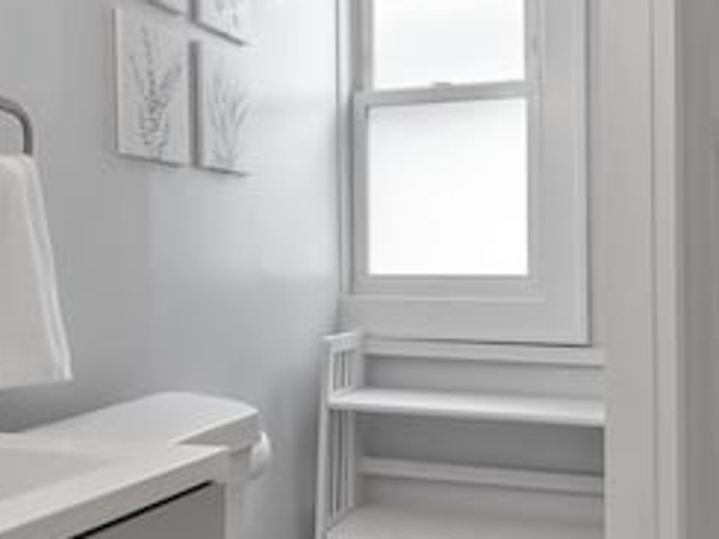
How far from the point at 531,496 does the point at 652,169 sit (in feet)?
3.59

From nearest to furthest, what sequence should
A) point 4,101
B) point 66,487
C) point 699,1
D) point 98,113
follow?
point 66,487 → point 4,101 → point 98,113 → point 699,1

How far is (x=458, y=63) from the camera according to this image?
2.42 metres

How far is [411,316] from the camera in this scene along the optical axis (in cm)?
238

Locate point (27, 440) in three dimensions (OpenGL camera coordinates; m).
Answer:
(-0.35, -0.18, -0.99)

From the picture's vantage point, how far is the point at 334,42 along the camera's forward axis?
2.43 meters

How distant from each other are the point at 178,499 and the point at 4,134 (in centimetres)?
69

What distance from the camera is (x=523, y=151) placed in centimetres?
234

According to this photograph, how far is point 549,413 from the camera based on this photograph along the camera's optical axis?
202 cm

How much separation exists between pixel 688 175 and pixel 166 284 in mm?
1192

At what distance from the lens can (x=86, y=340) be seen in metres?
1.49

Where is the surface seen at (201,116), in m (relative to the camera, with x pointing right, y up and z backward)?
(-0.30, 0.29, -1.77)

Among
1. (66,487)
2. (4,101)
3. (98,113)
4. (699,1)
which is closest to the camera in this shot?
(66,487)

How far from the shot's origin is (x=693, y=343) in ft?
6.78

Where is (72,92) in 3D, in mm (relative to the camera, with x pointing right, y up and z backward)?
(-443, 274, -1457)

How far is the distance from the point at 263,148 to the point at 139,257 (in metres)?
0.52

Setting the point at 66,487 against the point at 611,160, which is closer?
the point at 66,487

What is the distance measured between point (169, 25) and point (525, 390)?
1210 mm

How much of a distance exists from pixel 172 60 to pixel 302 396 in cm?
87

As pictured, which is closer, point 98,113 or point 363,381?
point 98,113

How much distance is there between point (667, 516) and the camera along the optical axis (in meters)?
1.39

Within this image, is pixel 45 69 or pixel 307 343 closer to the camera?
pixel 45 69

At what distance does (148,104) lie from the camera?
1617 mm
